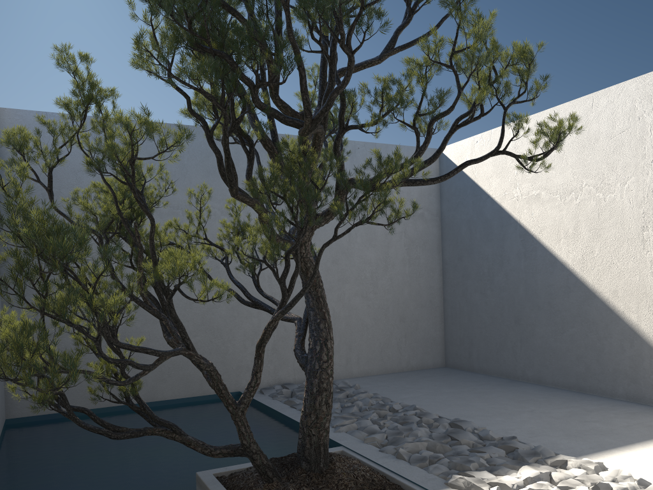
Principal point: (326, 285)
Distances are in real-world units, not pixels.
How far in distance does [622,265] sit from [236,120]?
3.94 m

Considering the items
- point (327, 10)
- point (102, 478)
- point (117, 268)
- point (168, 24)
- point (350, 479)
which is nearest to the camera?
point (117, 268)

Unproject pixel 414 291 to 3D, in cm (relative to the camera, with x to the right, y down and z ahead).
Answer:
(109, 7, 694)

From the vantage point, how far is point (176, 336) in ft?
8.88

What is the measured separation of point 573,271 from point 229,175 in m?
3.99

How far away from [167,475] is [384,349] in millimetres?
3664

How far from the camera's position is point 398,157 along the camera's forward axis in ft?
7.50

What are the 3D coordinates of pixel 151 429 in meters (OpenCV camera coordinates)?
(-0.89, 0.73, 2.85)

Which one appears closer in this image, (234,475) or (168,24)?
(168,24)

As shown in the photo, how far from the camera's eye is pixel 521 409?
473cm

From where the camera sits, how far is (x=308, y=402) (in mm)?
3003

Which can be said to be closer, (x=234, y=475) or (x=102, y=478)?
(x=234, y=475)

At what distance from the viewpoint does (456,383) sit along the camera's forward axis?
5.96 m

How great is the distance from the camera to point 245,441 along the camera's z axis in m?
2.86

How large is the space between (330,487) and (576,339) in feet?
11.2

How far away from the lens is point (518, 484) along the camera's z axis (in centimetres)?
298

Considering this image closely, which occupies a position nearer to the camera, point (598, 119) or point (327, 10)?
point (327, 10)

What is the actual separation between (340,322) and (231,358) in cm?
134

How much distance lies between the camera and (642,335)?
15.6 feet

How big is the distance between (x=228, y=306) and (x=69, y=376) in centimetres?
441

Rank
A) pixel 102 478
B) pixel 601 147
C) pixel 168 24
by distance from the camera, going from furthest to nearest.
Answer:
1. pixel 601 147
2. pixel 102 478
3. pixel 168 24

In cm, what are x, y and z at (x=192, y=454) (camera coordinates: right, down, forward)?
(-93, 117, 392)

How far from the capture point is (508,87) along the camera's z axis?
2537 millimetres
